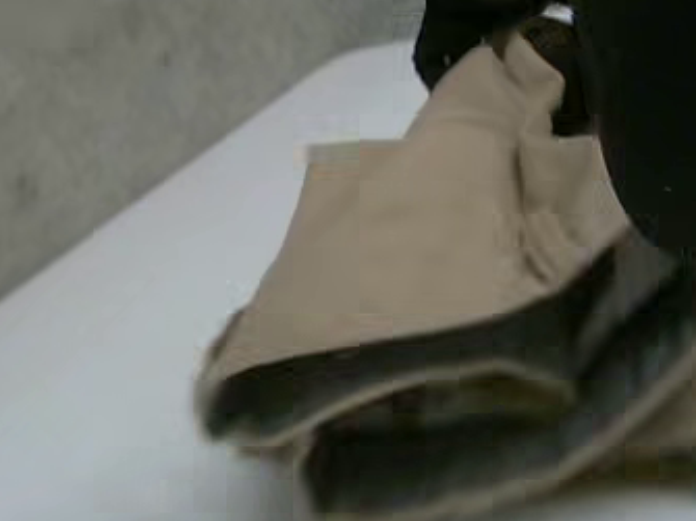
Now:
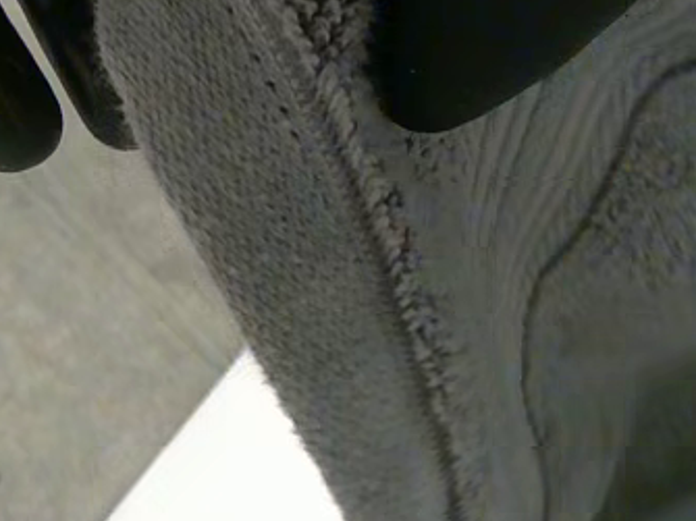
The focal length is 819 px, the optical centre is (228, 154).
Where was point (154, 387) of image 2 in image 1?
out of view
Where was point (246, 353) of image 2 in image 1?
out of view
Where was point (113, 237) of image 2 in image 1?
out of view
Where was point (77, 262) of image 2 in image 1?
out of view
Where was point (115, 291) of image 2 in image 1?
out of view
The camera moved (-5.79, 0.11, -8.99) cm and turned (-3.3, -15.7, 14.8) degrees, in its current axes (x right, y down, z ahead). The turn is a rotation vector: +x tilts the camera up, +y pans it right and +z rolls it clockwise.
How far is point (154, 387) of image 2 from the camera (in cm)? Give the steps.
Match in image 1: out of view, so can't triangulate
Estimated depth ≈ 76.1 cm
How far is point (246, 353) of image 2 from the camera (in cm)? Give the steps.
Match in image 1: out of view, so can't triangulate
Estimated depth ≈ 78.5 cm
